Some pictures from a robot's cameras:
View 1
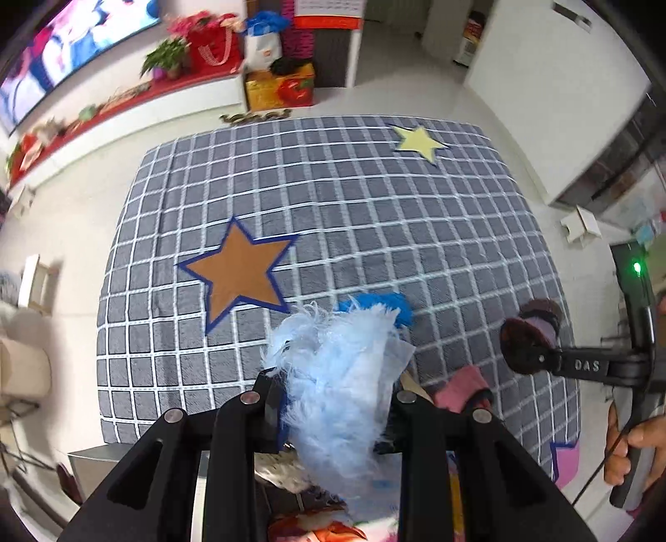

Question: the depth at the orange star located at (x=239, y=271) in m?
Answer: ~0.279 m

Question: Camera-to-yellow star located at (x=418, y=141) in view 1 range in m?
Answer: ~0.387 m

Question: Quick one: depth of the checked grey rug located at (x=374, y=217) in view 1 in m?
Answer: ~0.318 m

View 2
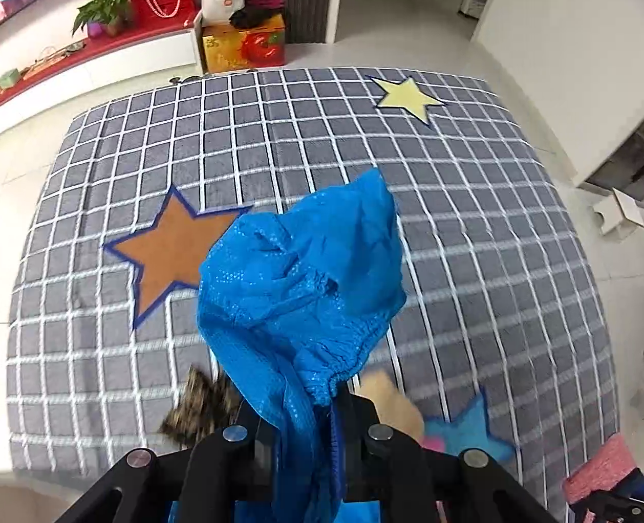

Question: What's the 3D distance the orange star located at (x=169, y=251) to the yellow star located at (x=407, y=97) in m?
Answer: ~0.375 m

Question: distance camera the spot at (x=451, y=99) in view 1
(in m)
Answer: ~1.519 m

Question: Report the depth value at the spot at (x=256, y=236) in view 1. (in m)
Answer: ~0.296 m

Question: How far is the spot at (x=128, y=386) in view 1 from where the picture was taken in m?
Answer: ~0.214 m

